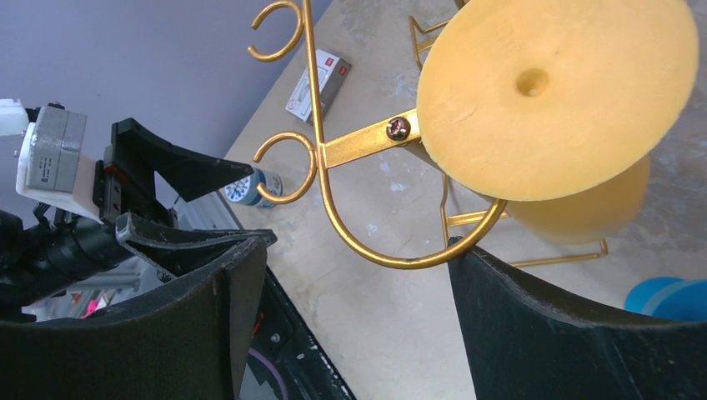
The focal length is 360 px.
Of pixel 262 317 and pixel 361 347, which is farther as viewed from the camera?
pixel 262 317

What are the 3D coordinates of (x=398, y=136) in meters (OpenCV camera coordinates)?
(0.014, -0.025, 0.130)

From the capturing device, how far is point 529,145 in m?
0.104

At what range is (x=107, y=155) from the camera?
0.939 feet

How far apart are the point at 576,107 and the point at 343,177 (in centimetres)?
46.2

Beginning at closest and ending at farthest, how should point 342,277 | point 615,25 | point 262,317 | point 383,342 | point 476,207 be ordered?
point 615,25 < point 476,207 < point 383,342 < point 342,277 < point 262,317

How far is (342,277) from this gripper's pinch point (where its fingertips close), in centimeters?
39.3

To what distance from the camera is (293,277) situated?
57.8cm

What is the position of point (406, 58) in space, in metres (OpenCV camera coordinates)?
(0.067, -0.215, 0.526)

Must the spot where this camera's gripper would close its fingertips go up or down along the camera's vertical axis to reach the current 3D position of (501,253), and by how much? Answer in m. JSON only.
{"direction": "down", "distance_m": 0.041}

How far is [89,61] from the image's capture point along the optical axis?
49.3cm

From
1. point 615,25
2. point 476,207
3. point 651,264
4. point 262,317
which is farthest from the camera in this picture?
point 262,317

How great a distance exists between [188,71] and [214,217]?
26.3 centimetres

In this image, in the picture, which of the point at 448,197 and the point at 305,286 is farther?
the point at 305,286

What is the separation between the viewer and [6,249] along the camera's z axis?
24.9cm

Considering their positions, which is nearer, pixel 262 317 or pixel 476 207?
pixel 476 207

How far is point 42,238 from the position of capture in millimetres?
274

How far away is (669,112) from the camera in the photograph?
88mm

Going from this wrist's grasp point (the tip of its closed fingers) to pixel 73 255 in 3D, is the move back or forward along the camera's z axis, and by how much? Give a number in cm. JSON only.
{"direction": "forward", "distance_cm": 12.7}

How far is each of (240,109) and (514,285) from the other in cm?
68.6

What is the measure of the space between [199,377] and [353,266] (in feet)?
1.447

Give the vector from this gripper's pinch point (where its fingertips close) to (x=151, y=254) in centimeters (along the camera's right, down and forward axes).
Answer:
(-14.8, 2.0, 10.8)

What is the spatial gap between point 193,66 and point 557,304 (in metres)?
0.642

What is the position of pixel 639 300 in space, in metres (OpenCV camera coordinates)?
(0.276, 0.093, 0.354)

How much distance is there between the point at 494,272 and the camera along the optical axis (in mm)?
101

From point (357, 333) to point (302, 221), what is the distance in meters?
0.194

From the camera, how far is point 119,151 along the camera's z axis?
29.6 cm
